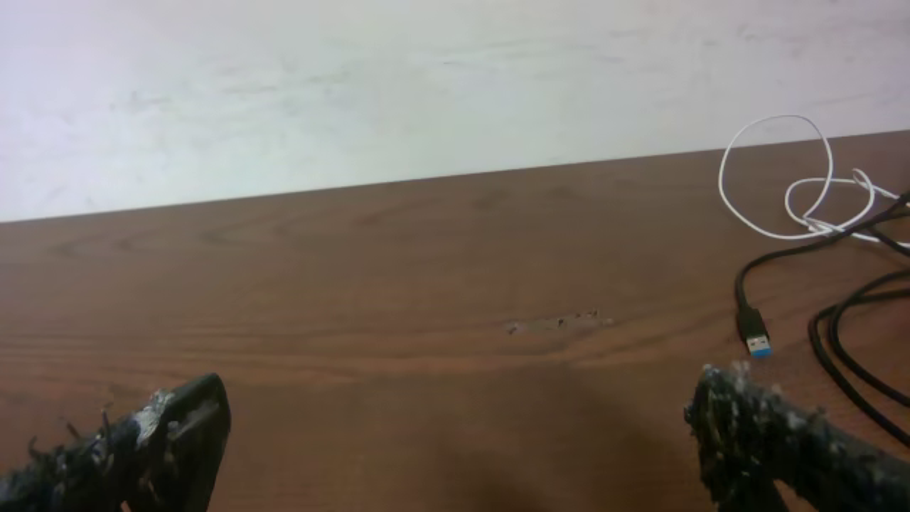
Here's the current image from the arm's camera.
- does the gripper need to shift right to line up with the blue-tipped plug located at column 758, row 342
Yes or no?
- Yes
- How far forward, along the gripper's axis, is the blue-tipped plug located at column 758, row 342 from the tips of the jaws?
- Looks like 18.8 centimetres.
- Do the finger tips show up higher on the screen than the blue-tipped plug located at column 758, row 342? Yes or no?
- No.
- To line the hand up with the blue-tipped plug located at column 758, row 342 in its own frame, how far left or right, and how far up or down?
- It's 20.8 centimetres right and 11.2 centimetres down in the gripper's frame.
